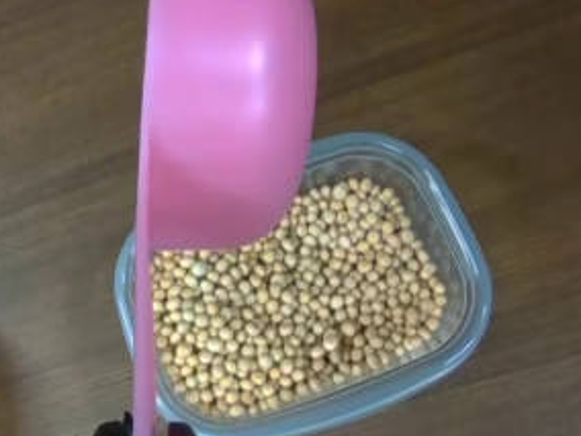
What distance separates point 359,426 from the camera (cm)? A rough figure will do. 36
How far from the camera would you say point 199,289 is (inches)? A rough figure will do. 12
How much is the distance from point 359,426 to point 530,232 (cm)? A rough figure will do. 14
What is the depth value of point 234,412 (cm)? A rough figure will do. 31
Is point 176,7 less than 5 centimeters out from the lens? No
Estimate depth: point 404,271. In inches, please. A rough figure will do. 14
